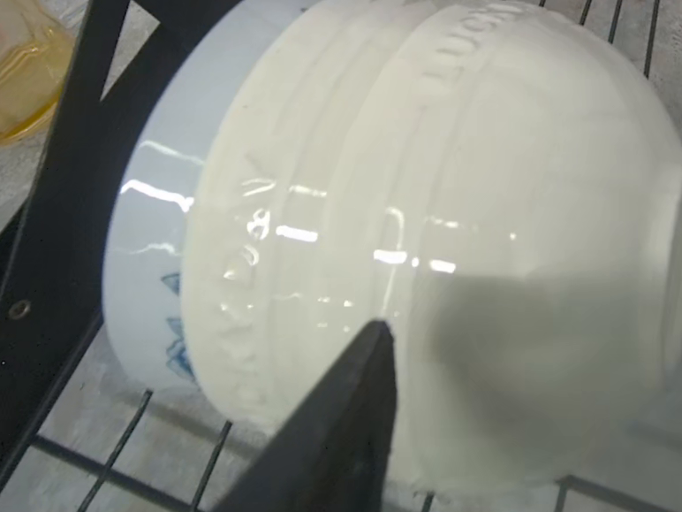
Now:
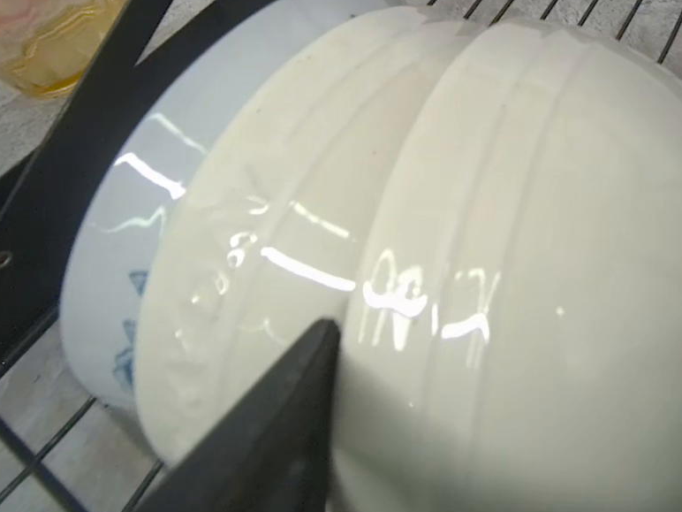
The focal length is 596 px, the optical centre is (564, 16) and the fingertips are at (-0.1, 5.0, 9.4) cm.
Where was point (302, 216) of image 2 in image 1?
[305, 193]
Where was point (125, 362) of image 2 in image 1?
[176, 353]
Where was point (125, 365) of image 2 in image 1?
[178, 355]
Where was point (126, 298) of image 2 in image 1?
[164, 299]
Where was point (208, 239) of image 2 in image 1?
[228, 223]
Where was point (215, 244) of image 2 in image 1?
[236, 225]
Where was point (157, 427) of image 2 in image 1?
[220, 391]
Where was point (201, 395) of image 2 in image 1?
[254, 350]
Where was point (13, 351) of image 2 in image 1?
[55, 385]
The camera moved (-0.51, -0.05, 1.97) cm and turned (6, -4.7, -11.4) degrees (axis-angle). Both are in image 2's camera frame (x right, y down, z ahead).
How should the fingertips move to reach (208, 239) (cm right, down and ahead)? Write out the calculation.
Same point in image 1: (228, 223)
Lens distortion: small
Without the rotation = (228, 223) rotated by (-6, 4.7, 11.4) degrees = (239, 218)
Parallax in x = 239 - 208 = 31 px
Pixels from centre = 239 - 564 = -325 px
Depth = (focal length · move right - pixels from centre · move ahead) / parallax = (596 · (-0.51) - (-325) · 1.97) / 31 = (-303.96 - (-640.25)) / 31 = 336.29 / 31 = 10.8 cm
Right of the camera ≈ -6.4 cm
Down from the camera ≈ 3.8 cm
From the fingertips = (right, down, depth) - fingertips = (-6.4, 3.8, 10.8) - (-0.1, 5.0, 9.4) = (-6.3, -1.2, 1.4) cm
Is that point where the fingertips would close? no
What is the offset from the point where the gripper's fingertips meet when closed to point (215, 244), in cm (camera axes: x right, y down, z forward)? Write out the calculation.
Same point in image 1: (236, 225)
Lens distortion: small
Without the rotation = (236, 225) rotated by (-6, 4.7, 11.4) degrees = (246, 222)
Parallax in x = 246 - 215 = 31 px
Pixels from centre = 246 - 564 = -318 px
Depth = (focal length · move right - pixels from centre · move ahead) / parallax = (596 · (-0.51) - (-318) · 1.97) / 31 = (-303.96 - (-626.46)) / 31 = 322.5 / 31 = 10.4 cm
Right of the camera ≈ -6.1 cm
Down from the camera ≈ 3.7 cm
From the fingertips = (right, down, depth) - fingertips = (-6.1, 3.7, 10.4) - (-0.1, 5.0, 9.4) = (-6.0, -1.3, 1.0) cm
Is that point where the fingertips would close? no
